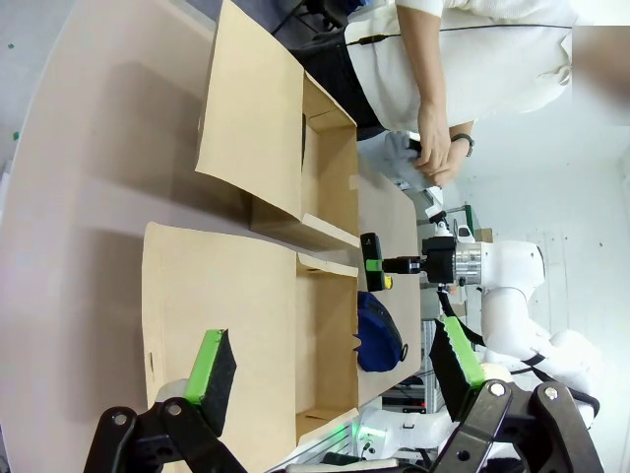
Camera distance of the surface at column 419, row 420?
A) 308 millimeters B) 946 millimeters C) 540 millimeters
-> B
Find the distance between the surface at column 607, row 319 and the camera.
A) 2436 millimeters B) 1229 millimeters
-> A
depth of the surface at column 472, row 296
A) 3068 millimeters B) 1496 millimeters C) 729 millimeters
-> A
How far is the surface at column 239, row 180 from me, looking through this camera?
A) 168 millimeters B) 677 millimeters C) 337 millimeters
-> C
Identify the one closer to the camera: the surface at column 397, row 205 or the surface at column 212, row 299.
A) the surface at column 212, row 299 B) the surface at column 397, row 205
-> A
